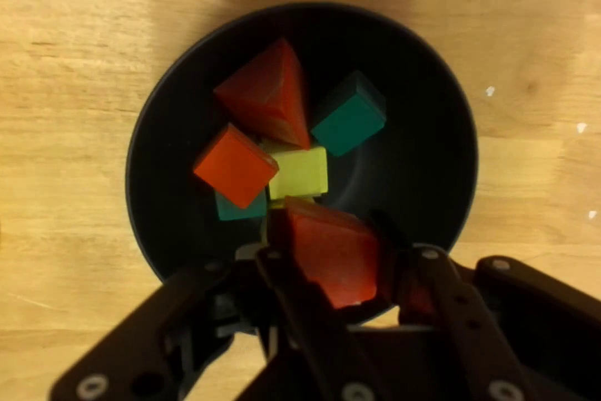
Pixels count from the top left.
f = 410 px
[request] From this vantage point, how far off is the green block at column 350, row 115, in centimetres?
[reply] 20.9
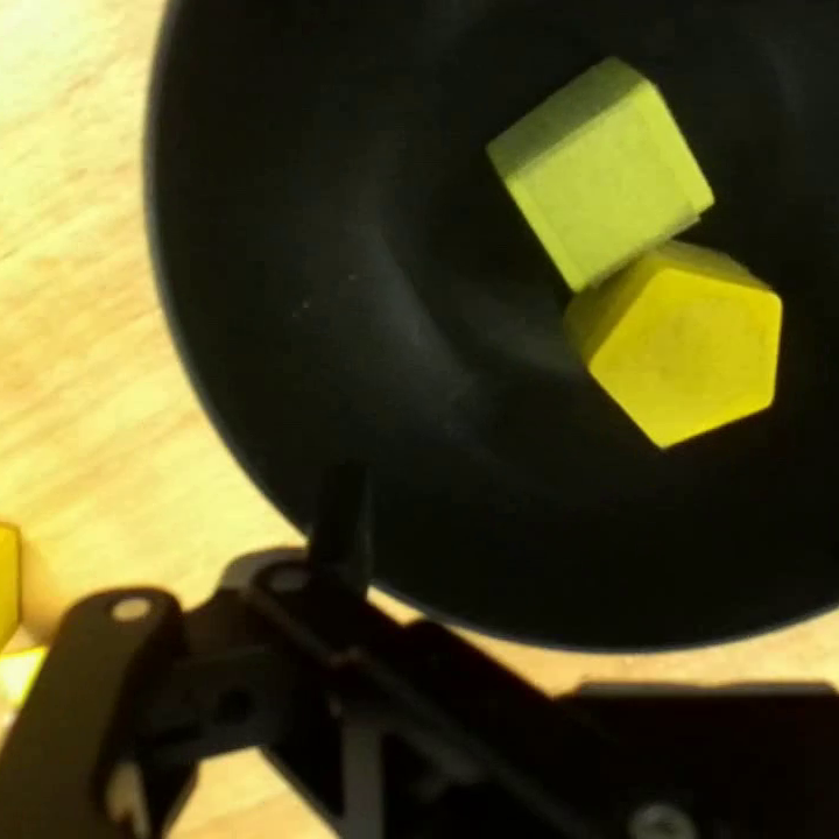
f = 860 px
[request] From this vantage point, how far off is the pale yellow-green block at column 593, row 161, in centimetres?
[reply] 16.6
